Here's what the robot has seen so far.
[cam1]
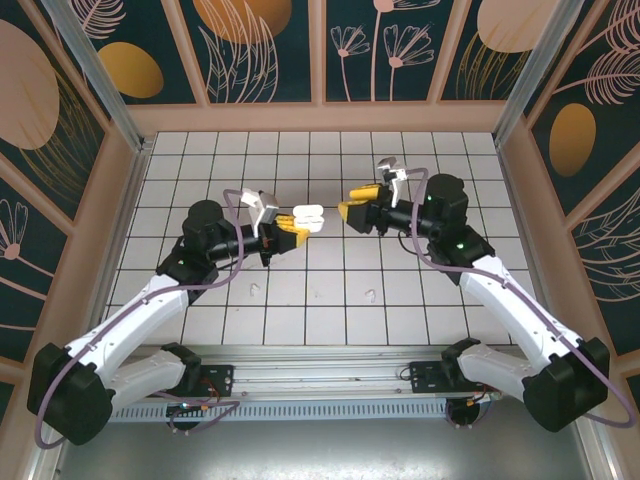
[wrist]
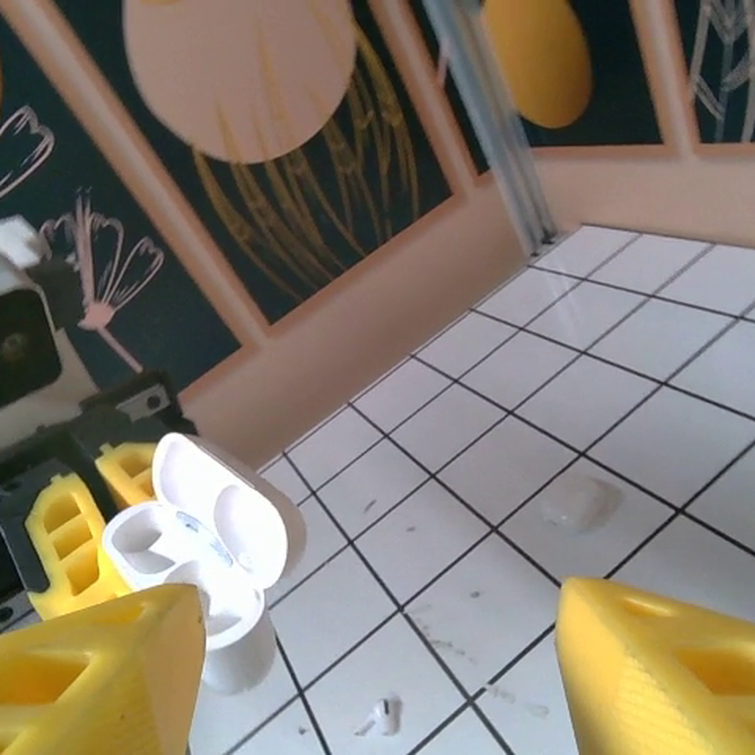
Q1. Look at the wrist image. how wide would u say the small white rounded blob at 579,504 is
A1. My estimate is 0.054 meters.

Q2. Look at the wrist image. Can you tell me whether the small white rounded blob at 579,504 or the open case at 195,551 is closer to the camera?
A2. The open case, by the look of it.

